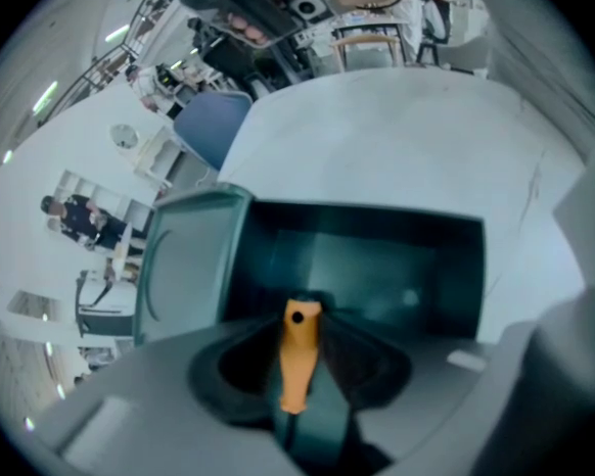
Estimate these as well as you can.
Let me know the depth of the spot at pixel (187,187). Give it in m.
About 2.023 m.
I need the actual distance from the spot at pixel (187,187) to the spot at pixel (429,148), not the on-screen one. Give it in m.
That's roughly 2.737 m.
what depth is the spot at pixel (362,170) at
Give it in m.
0.132 m from the camera.
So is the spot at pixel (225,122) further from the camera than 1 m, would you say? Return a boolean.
false
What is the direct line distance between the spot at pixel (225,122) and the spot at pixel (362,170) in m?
Close to 0.773 m.
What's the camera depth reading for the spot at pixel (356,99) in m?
0.163 m or so.
